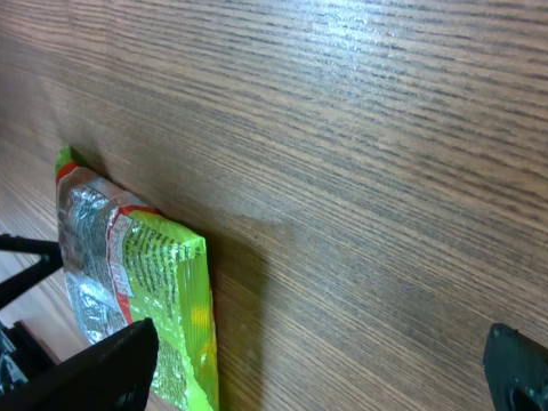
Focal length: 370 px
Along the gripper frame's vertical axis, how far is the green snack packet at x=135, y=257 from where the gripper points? 2.9 centimeters down
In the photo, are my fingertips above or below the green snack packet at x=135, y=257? below
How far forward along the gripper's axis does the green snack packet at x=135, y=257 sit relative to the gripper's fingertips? 8.4 centimeters
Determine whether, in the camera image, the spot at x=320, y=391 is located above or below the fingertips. below
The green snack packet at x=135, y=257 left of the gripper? yes
